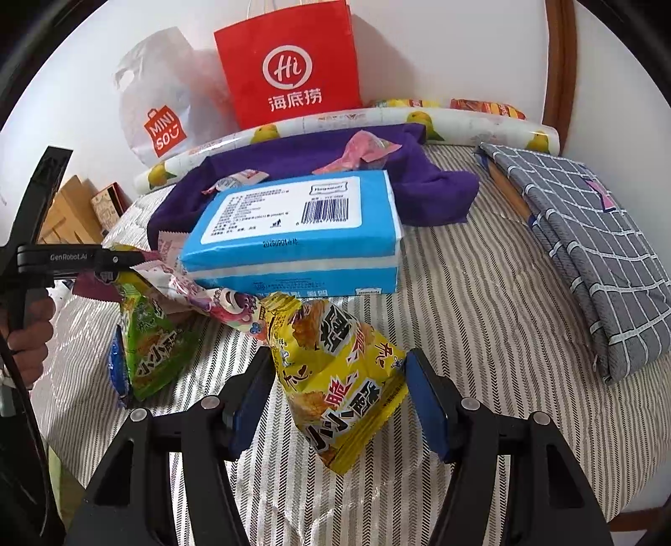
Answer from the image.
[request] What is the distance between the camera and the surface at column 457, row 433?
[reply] 2.5 inches
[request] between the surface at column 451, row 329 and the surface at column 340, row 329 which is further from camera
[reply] the surface at column 451, row 329
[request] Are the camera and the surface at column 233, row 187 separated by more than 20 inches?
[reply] no
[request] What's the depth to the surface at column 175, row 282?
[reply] 6.1 inches
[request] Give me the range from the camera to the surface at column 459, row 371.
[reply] 5.6 inches
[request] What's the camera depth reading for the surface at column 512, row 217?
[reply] 9.1 inches
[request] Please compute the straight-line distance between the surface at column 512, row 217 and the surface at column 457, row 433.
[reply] 10.1 inches
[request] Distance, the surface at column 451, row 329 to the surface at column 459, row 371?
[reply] 1.2 inches
